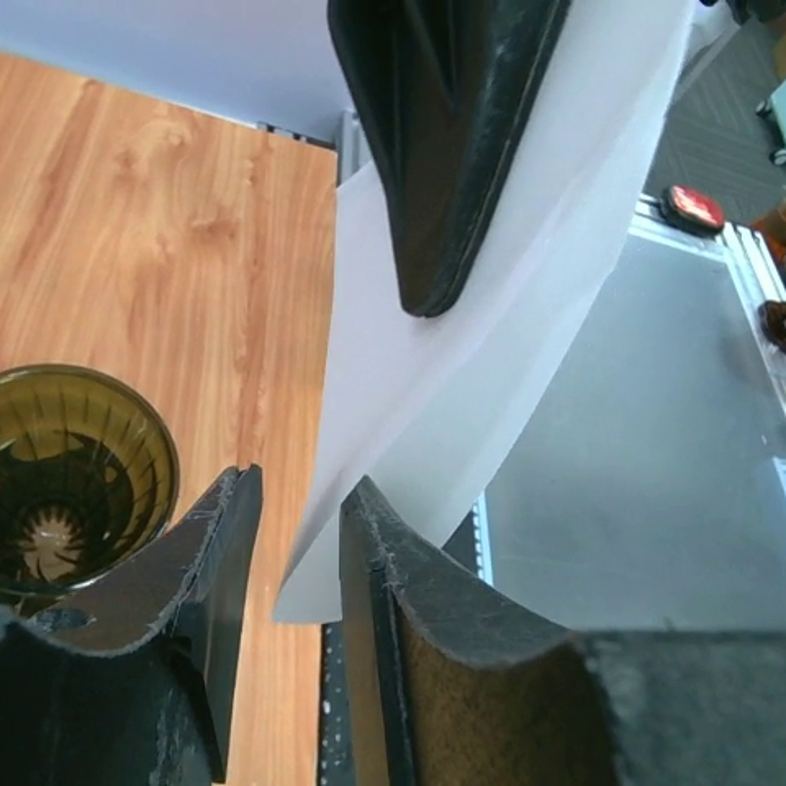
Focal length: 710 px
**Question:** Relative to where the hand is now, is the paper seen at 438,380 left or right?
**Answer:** right

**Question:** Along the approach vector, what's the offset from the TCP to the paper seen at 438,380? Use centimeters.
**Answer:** 0.6 centimeters

